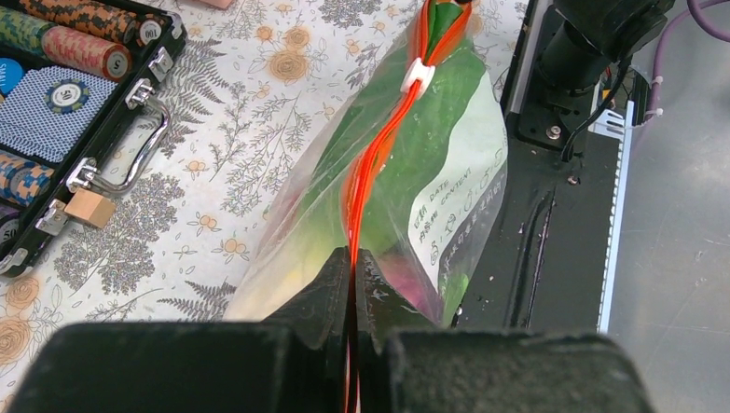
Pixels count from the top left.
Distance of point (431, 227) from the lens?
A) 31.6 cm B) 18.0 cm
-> B
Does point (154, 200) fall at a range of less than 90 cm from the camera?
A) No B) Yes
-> B
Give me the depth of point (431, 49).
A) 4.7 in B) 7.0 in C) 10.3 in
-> B
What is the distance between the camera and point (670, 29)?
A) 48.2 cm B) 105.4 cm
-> A
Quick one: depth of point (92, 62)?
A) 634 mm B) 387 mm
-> B
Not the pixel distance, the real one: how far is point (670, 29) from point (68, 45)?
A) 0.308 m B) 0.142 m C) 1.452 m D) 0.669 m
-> D
